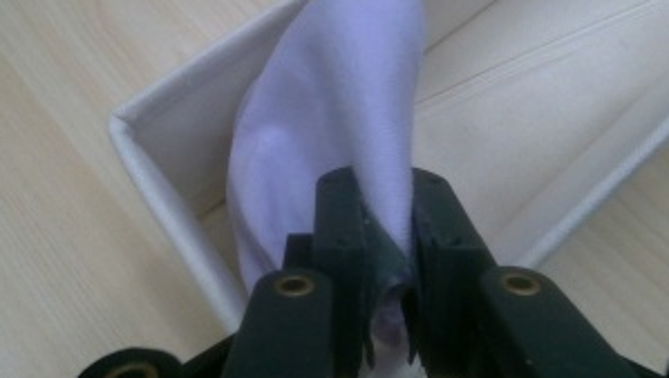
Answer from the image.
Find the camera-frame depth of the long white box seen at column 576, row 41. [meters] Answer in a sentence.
The range from the camera to the long white box seen at column 576, row 41 is 0.257 m.
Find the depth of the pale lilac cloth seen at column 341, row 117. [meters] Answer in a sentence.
The range from the camera to the pale lilac cloth seen at column 341, row 117 is 0.104 m.
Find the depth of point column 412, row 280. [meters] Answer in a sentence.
The range from the camera to point column 412, row 280 is 0.083 m.
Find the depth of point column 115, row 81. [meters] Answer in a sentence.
The range from the camera to point column 115, row 81 is 0.244 m.
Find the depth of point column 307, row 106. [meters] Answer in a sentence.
The range from the camera to point column 307, row 106 is 0.124 m.
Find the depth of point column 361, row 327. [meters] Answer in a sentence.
The range from the camera to point column 361, row 327 is 0.077 m.
